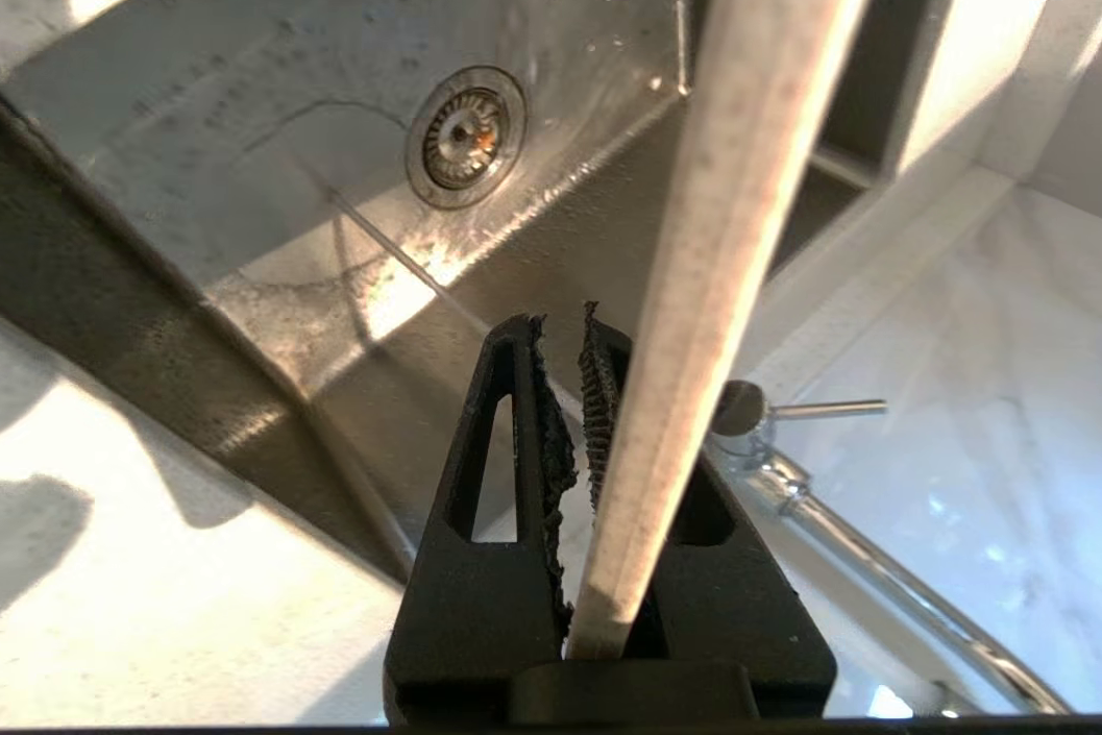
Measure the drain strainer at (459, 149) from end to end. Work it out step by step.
True size ≈ 11.5 cm
Edge pixels: (429, 202), (504, 72)
Size in the image = √((504 − 429)² + (202 − 72)²) = 150 px
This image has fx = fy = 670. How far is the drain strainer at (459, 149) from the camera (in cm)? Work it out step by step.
Distance from the camera = focal length × true size ÷ size in the image = 670 × 11.5 ÷ 150 = 51.4 cm
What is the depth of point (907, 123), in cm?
51.0
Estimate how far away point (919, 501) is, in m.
0.52
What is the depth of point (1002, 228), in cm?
63.0
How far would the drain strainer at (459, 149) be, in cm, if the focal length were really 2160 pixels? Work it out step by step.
Distance from the camera = focal length × true size ÷ size in the image = 2160 × 11.5 ÷ 150 = 165.6 cm
